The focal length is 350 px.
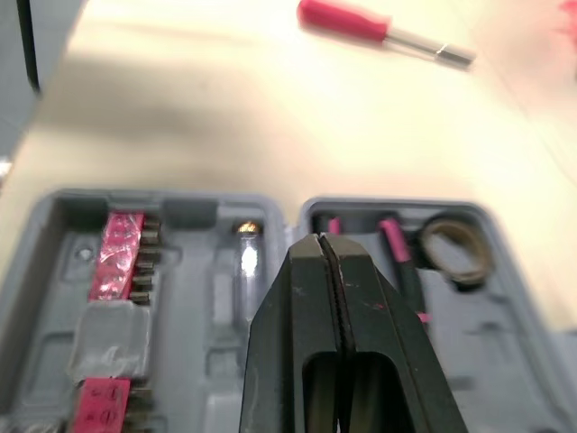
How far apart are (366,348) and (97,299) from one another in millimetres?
133

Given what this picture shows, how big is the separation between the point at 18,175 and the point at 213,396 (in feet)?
0.528

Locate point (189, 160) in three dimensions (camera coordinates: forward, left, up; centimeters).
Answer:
(21.6, 6.2, 3.6)

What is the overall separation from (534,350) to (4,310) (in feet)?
0.778

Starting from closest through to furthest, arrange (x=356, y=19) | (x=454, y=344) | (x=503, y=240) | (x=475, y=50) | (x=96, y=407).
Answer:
(x=96, y=407)
(x=454, y=344)
(x=503, y=240)
(x=356, y=19)
(x=475, y=50)

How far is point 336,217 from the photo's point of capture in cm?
19.9

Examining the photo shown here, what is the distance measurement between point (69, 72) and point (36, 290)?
0.167 metres

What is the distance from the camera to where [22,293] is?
14.6cm

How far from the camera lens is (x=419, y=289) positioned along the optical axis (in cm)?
17.9

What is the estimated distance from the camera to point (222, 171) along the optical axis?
21.5 centimetres

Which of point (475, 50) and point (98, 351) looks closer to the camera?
point (98, 351)

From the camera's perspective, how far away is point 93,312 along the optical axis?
0.147 m

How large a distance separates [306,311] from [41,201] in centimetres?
16.3

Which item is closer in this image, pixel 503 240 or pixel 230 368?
pixel 230 368

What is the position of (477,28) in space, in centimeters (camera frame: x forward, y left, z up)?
(39.2, -21.1, 21.5)

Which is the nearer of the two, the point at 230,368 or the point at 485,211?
the point at 230,368

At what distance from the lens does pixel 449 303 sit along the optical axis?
0.183 meters

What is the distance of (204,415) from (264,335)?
3.80 inches

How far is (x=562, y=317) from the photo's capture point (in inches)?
7.81

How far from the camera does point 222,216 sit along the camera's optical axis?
18.2cm

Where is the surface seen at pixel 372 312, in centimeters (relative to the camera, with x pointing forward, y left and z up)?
(6.4, -1.5, -1.7)

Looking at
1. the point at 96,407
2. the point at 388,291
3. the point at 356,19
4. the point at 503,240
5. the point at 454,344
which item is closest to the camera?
the point at 388,291

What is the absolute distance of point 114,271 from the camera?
157 mm
